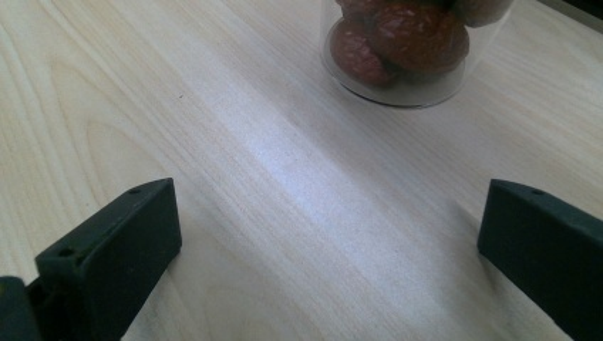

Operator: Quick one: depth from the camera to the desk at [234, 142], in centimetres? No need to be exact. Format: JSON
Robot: {"value_cm": 11}
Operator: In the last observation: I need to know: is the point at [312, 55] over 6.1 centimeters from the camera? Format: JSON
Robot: {"value": true}
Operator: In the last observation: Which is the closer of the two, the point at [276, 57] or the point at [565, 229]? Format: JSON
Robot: {"value": "point at [565, 229]"}
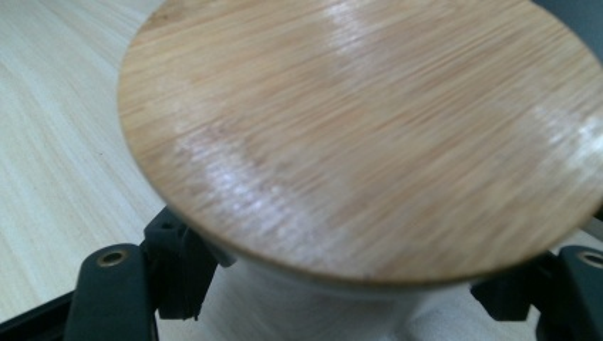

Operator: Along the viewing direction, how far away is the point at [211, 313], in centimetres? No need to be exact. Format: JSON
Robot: {"value_cm": 10}
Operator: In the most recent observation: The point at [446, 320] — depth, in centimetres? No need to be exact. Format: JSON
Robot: {"value_cm": 10}
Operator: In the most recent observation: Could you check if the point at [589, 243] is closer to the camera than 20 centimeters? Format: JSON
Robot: {"value": true}
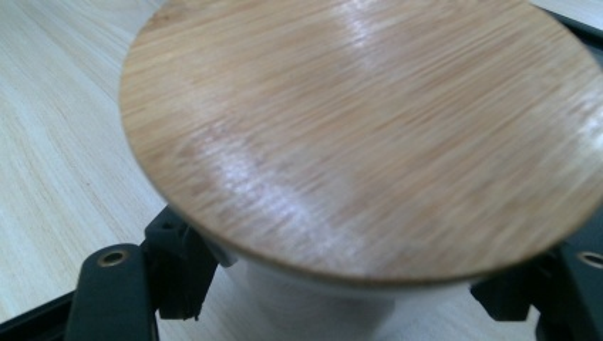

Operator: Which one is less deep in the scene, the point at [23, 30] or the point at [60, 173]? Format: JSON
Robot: {"value": "point at [60, 173]"}
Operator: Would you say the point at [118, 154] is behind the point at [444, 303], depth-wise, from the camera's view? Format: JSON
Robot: {"value": true}
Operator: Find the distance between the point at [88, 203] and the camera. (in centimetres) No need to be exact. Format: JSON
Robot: {"value_cm": 14}
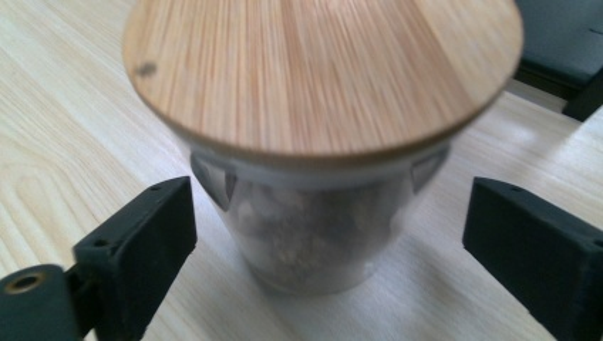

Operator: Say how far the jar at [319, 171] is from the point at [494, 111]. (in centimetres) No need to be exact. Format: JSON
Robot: {"value_cm": 15}
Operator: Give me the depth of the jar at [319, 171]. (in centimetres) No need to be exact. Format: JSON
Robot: {"value_cm": 4}
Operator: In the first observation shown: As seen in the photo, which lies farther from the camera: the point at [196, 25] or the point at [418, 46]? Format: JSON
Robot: {"value": "point at [196, 25]"}
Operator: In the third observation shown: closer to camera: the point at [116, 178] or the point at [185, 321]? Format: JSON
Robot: {"value": "point at [185, 321]"}
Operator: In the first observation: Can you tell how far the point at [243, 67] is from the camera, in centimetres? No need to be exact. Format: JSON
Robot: {"value_cm": 13}
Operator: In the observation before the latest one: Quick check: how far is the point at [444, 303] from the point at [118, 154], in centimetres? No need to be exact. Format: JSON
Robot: {"value_cm": 16}
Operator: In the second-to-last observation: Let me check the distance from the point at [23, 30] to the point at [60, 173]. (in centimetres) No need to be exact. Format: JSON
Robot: {"value_cm": 14}
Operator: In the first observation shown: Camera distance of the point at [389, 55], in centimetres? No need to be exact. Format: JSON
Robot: {"value_cm": 10}
